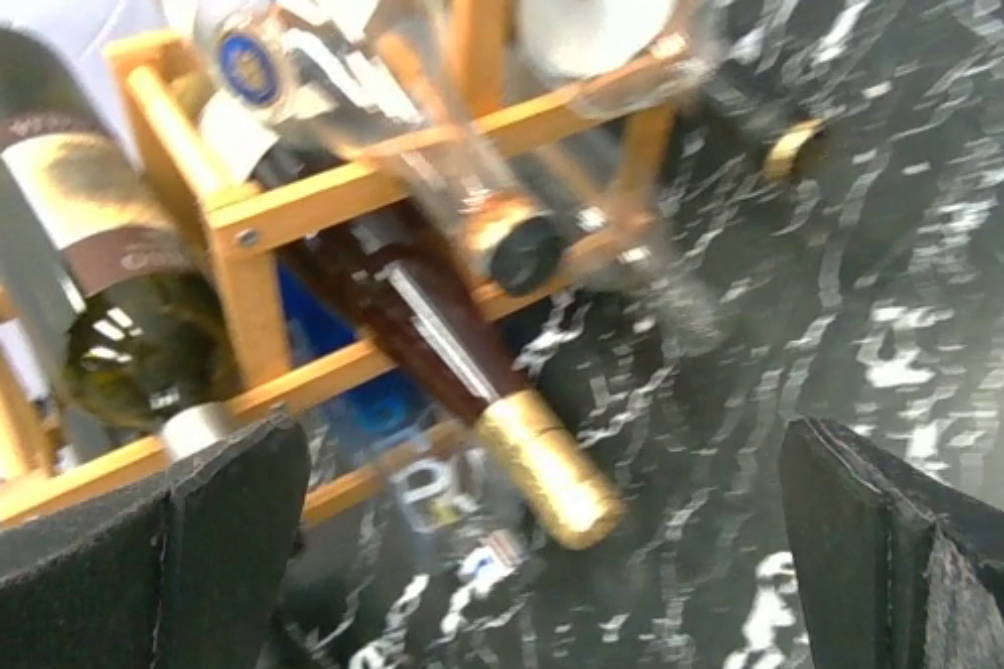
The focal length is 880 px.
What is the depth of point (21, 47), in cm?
40.2
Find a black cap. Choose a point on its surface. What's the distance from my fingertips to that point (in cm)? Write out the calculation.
Where the fingertips would meet: pixel (544, 437), depth ~ 14.9 cm
Black cap: pixel (527, 254), depth ~ 27.6 cm
Forward = object depth - fingertip depth = 27.6 - 14.9 = 12.7 cm
Right of the fingertips ~ -1.2 cm
Down from the fingertips ~ -4.2 cm
Straight-line distance = sqrt(forward**2 + right**2 + down**2) = sqrt(12.7**2 + (-1.2)**2 + (-4.2)**2) = 13.4 cm
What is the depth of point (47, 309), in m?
0.342
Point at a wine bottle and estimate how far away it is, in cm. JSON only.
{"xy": [69, 224], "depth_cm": 34.8}
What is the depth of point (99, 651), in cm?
8.6
